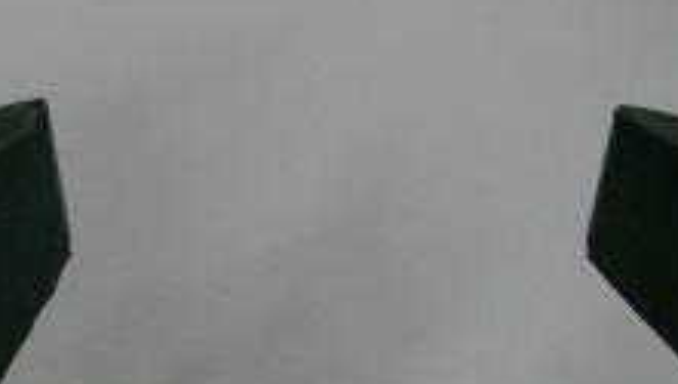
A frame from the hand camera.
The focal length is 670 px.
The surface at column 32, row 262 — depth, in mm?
Close to 88 millimetres.
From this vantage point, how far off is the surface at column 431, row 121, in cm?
About 20.0 centimetres.
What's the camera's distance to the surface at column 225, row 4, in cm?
Maybe 21.1 centimetres.
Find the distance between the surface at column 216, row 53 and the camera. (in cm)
Roughly 20.0 centimetres.
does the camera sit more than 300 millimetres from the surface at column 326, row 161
No
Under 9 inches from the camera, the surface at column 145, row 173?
Yes
